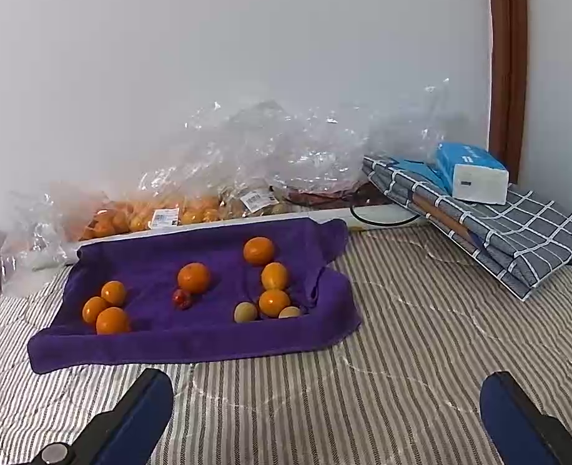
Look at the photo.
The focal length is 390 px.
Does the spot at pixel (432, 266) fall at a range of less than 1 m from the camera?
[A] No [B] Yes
B
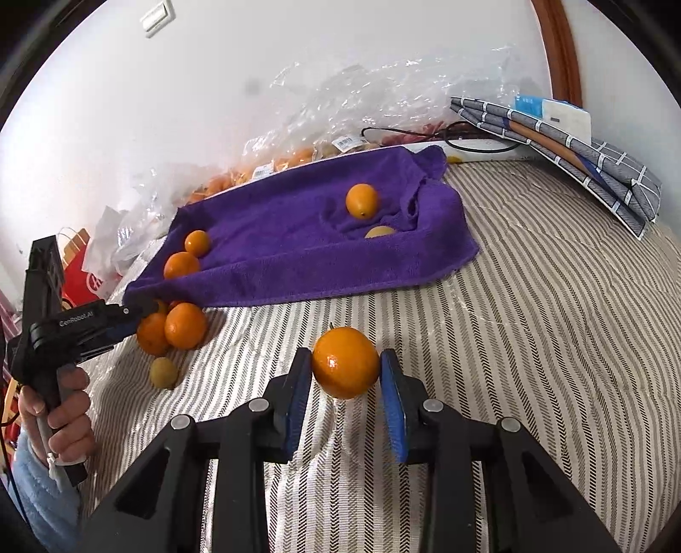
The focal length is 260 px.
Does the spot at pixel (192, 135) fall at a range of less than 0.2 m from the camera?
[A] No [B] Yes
A
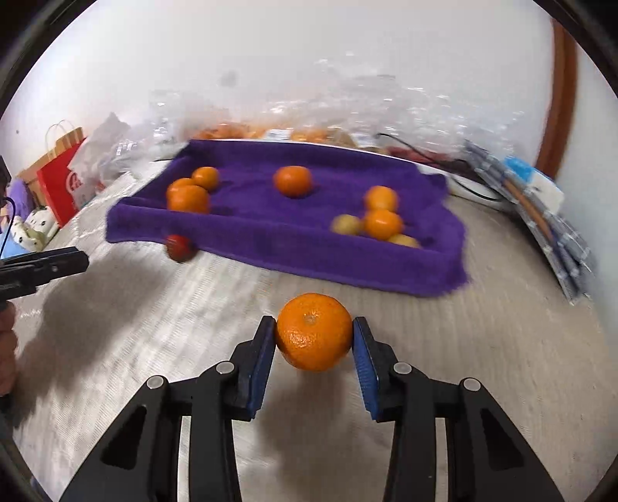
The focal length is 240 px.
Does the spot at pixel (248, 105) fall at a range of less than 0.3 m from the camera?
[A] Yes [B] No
B
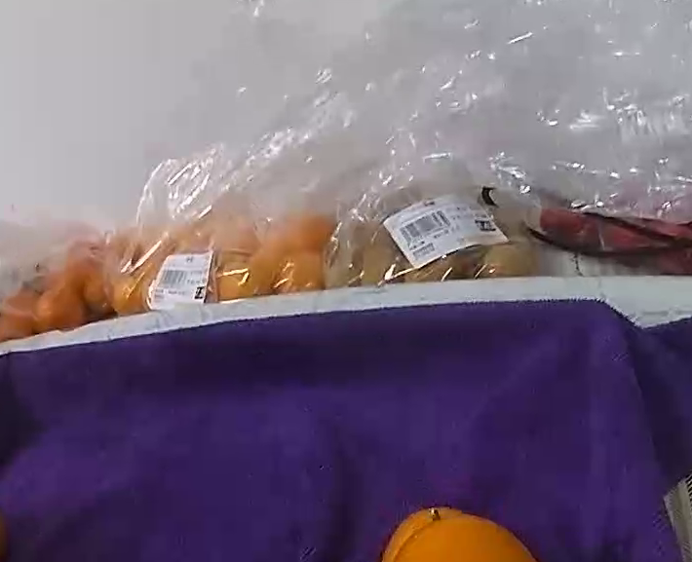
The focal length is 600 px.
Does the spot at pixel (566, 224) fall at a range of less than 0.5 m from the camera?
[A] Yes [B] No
A
